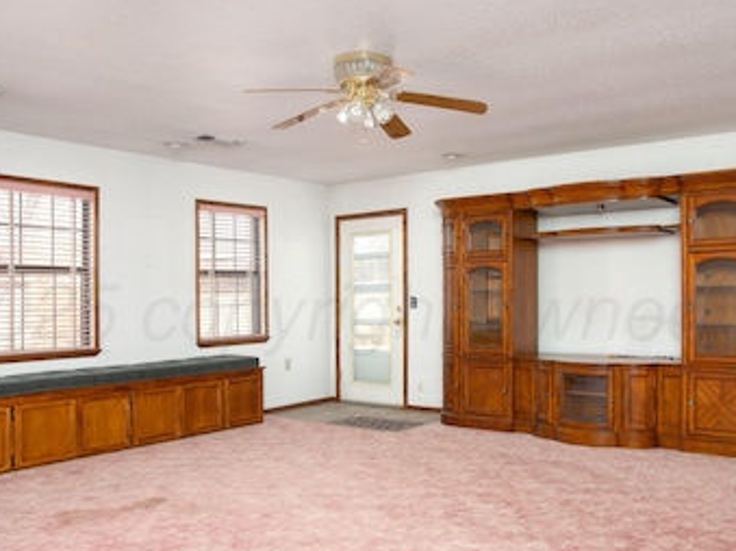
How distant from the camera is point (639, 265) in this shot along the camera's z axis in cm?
638

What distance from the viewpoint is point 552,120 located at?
5592 millimetres

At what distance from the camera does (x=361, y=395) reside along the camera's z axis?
8.53 metres

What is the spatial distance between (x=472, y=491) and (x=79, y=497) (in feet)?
8.03

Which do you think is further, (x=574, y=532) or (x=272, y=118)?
(x=272, y=118)

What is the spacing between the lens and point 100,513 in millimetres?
4333

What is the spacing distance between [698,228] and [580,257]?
1.36m

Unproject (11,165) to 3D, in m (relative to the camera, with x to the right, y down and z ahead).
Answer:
(-2.81, -0.86, 6.24)

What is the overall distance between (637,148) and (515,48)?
9.52ft

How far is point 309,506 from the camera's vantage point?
4.31 metres

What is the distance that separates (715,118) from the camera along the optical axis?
5.43 metres

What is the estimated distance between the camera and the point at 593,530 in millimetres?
3668

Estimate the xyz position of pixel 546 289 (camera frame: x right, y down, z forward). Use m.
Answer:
(1.74, 0.14, 7.00)

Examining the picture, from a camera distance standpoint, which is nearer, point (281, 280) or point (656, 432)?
point (656, 432)

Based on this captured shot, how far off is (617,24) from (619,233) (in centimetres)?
292

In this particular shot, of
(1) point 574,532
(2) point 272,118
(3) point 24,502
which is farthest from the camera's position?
(2) point 272,118

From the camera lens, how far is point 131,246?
23.0 ft

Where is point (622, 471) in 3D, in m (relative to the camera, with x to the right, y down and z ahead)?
(1.77, 1.37, 4.90)

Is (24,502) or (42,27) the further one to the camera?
(24,502)

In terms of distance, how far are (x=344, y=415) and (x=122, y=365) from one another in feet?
7.26

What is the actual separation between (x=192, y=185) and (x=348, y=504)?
4.22 metres

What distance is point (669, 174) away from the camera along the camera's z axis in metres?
6.14

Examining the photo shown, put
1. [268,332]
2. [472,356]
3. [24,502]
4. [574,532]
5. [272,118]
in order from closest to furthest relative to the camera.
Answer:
1. [574,532]
2. [24,502]
3. [272,118]
4. [472,356]
5. [268,332]
